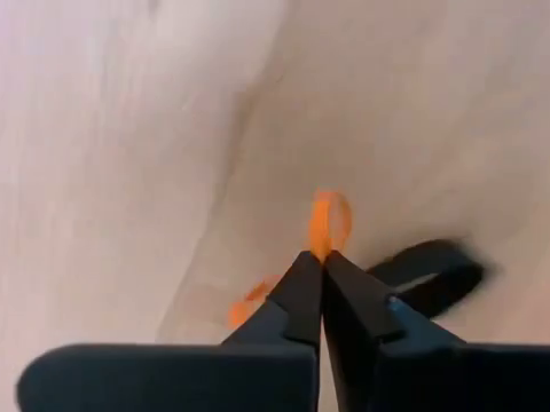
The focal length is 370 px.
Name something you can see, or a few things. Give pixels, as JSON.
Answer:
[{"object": "orange band", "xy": [328, 221]}]

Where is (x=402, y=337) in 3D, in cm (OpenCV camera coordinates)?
(2.1, 2.1, 5.9)

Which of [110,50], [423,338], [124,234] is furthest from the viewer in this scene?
[124,234]

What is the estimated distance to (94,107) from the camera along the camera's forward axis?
11.8cm

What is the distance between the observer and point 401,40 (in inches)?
4.71

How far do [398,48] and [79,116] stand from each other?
4.12 inches

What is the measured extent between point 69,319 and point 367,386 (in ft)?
0.408

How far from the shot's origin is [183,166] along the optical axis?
0.127 m

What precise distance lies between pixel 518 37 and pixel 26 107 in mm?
161

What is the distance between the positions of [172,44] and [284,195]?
61mm

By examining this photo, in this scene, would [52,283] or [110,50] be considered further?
[52,283]

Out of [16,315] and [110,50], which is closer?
[110,50]

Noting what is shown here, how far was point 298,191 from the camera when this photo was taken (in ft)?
0.439

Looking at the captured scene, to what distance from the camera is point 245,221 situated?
0.136m

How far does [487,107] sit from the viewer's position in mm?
129

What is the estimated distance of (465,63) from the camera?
0.406ft

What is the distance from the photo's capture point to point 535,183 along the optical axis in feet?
0.464

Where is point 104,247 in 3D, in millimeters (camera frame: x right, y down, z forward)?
(-61, 15, 135)
